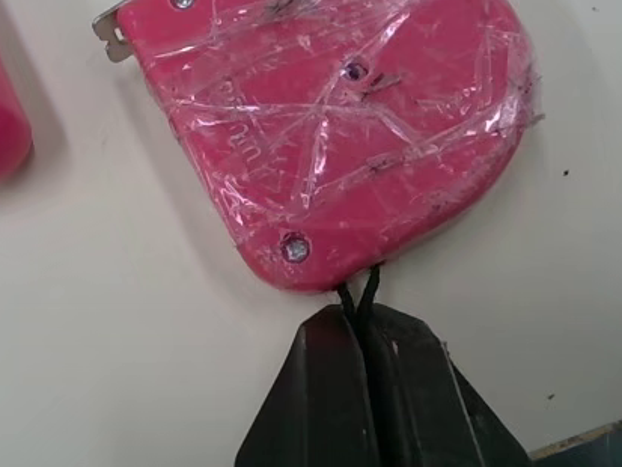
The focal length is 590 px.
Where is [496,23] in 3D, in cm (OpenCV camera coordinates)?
(3.0, -3.3, 9.6)

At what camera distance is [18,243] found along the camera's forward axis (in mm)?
108

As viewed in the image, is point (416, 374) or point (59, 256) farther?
point (59, 256)

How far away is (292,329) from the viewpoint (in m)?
0.101

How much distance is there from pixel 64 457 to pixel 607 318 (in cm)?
9.6

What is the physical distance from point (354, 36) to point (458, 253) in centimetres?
4.0

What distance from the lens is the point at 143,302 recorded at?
10.3 centimetres

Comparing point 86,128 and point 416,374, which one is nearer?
point 416,374

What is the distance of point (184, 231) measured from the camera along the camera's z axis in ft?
0.348

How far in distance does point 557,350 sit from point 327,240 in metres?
0.044

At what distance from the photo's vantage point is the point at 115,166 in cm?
11.0

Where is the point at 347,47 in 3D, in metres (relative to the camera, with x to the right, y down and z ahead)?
(0.006, -0.030, 0.096)

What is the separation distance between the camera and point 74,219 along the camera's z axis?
0.108 meters

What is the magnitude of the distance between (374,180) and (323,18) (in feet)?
0.091

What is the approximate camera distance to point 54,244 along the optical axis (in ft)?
0.351

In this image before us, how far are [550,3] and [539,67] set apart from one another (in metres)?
0.013

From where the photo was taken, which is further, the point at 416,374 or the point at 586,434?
the point at 586,434

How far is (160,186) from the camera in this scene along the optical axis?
0.108 meters

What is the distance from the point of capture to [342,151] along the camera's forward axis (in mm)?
92

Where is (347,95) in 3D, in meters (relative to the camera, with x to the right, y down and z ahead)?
(0.006, -0.022, 0.094)

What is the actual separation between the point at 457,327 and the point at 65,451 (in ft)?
0.231
